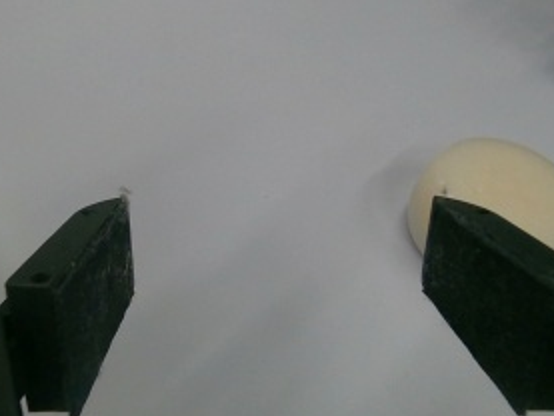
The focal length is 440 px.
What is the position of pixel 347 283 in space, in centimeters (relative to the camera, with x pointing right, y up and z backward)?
(3.0, -3.2, -19.2)

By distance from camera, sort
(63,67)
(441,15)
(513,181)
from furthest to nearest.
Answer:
(441,15) > (63,67) > (513,181)

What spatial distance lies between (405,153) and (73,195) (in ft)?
0.567

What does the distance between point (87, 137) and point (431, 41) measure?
0.765 feet

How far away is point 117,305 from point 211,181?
0.435ft

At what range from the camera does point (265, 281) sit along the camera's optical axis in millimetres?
188

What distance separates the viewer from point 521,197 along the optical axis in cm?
18.3

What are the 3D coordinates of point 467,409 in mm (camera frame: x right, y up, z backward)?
(70, -74, -168)

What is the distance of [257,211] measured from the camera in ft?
0.683

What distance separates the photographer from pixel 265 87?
0.260 metres

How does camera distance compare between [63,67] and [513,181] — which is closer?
[513,181]

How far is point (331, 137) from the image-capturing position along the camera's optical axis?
0.241 m

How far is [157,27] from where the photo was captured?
0.285m

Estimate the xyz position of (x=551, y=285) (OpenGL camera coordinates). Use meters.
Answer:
(0.042, -0.012, -0.071)

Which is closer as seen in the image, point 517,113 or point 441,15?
point 517,113

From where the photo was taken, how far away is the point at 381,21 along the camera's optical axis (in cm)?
31.2

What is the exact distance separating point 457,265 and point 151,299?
0.125 m

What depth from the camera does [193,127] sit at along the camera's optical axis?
0.773ft

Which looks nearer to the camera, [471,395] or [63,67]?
[471,395]

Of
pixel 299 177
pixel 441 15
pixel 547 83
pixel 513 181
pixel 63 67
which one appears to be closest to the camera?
pixel 513 181

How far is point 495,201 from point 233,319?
115mm

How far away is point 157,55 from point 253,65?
61 millimetres

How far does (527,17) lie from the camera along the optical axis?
332 mm
